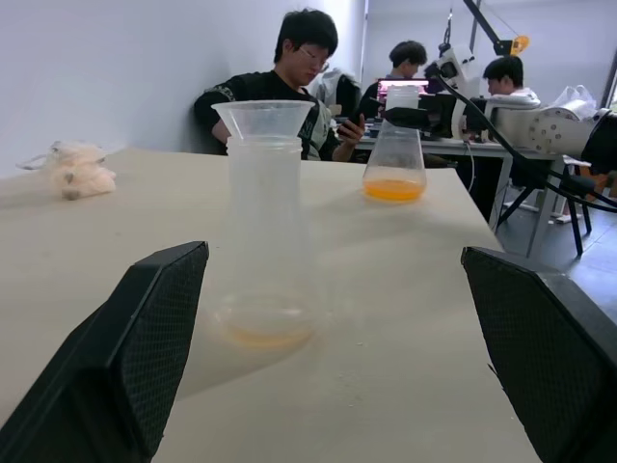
Question: How wide is the funnel where the fingers would close on it? In cm, please. Just the number.
Answer: 1.8

Question: Looking at this picture, how long is the funnel? In cm, please. Just the number.
Answer: 4.4

Question: Estimate the camera's range to the orange liquid at (382, 188). In cm, please. Just the number.
Answer: 50.4

Question: Based on this photo, what's the distance between the orange liquid at (382, 188) and the funnel at (268, 118)? In cm, please. Just the number.
Answer: 33.0

Question: Estimate the distance from the camera to the funnel. In cm, please. Just the number.
Answer: 19.6

